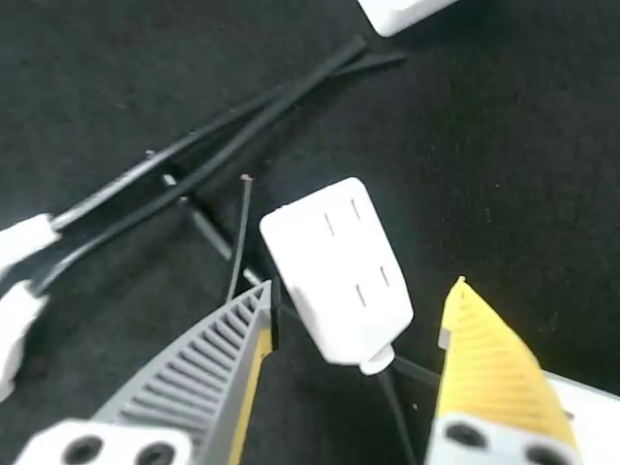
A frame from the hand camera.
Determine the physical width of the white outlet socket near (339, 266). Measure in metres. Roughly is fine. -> 0.03 metres.
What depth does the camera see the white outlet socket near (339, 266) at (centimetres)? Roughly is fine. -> 13 centimetres.
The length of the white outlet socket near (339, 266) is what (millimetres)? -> 58 millimetres.
